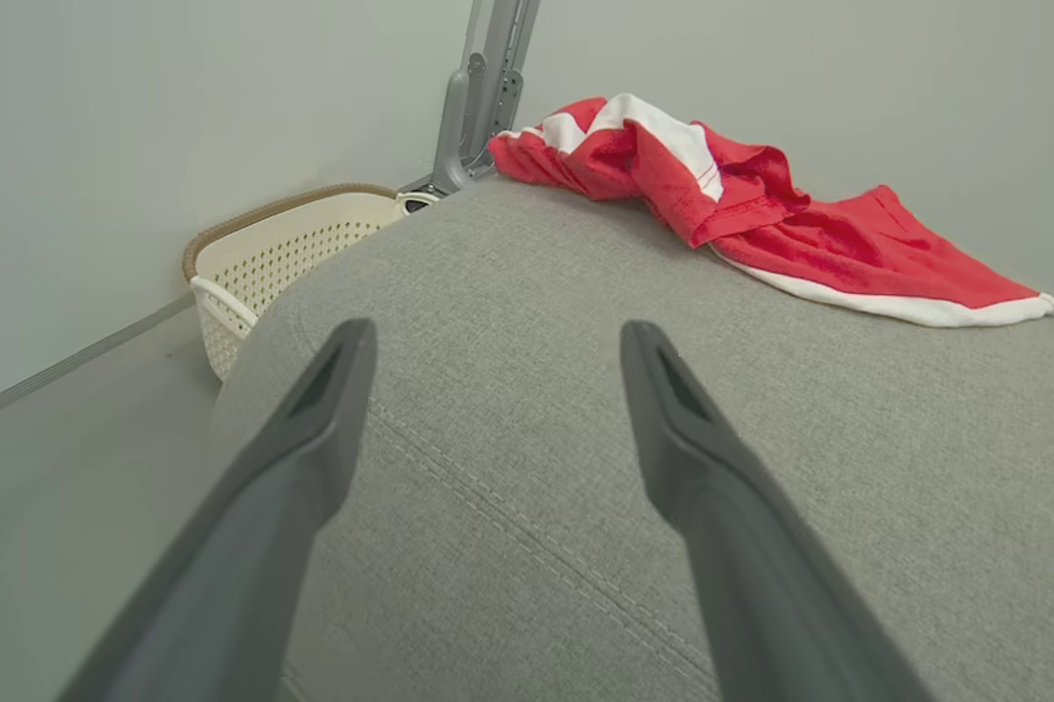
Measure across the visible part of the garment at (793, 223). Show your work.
Physical size ~ 36.0 cm
Edge pixels: (528, 129), (1047, 314)
Size in pixels = sqrt((1047 - 528)**2 + (314 - 129)**2) = 551 px
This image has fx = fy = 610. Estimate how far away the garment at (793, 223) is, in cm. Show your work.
Distance = focal length * physical size / size in pixels = 610 * 36.0 / 551 = 39.9 cm
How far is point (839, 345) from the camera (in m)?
0.311
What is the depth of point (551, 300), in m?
0.303
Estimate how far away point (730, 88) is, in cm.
83.6
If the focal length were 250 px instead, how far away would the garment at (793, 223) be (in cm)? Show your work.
Distance = focal length * physical size / size in pixels = 250 * 36.0 / 551 = 16.3 cm
